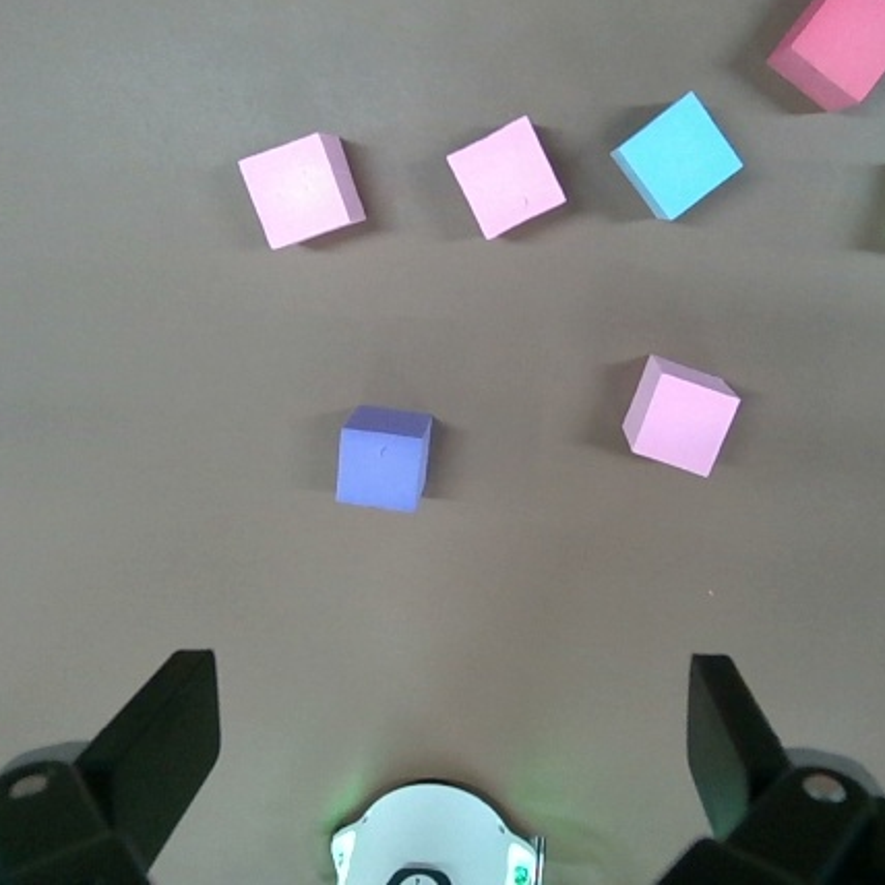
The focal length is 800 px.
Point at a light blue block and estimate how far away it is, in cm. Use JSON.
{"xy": [677, 160], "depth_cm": 52.8}
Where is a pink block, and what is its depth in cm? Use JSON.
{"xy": [852, 32], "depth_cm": 50.6}
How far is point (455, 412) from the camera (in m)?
0.64
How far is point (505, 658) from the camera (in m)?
0.69
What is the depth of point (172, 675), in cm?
13.8
